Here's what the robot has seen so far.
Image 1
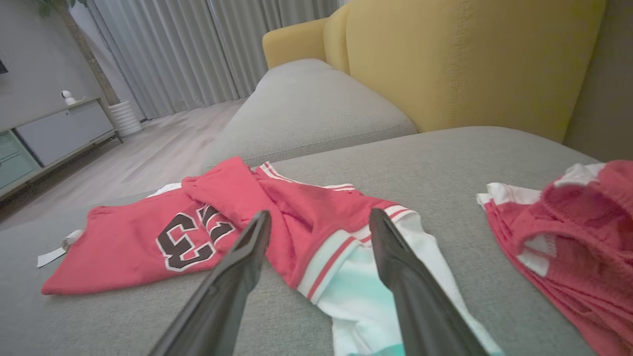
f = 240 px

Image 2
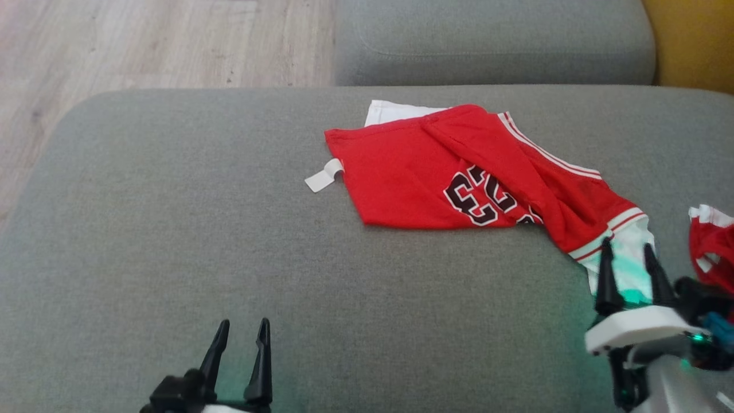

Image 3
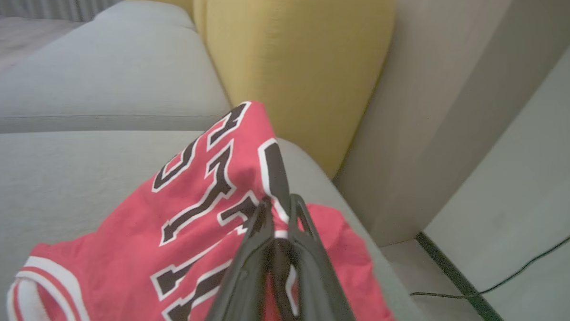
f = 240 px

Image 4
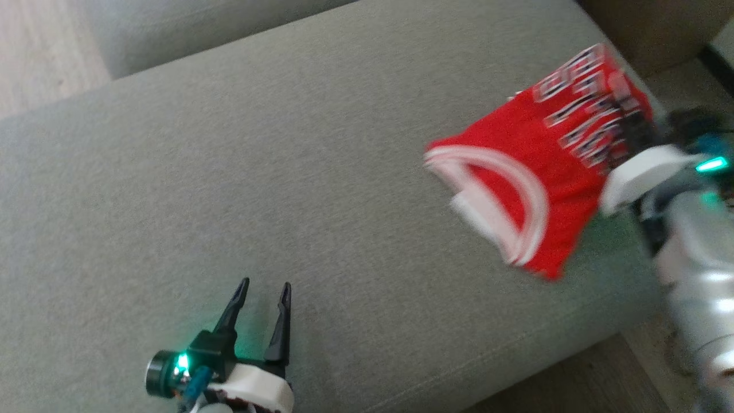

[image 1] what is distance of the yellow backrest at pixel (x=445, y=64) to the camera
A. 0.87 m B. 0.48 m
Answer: B
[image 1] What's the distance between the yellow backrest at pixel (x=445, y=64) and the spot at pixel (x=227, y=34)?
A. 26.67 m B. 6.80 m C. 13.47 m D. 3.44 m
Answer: D
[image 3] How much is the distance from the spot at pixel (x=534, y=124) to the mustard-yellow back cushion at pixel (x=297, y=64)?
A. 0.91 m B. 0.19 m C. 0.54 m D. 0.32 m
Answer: C
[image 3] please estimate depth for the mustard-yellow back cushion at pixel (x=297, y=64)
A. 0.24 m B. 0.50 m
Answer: B
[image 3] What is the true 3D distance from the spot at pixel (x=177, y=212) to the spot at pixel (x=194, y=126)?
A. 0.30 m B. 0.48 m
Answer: B
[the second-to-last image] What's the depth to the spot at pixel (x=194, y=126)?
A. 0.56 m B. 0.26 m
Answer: A
